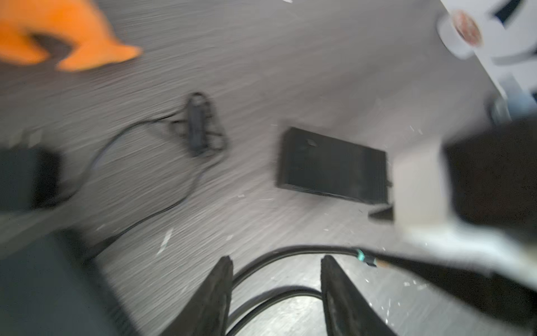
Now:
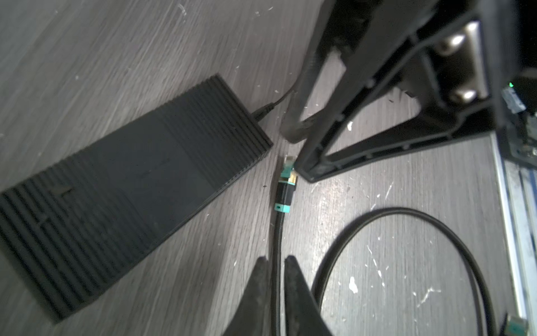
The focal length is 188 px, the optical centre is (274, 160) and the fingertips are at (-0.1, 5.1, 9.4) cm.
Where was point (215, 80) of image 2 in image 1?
[383, 153]
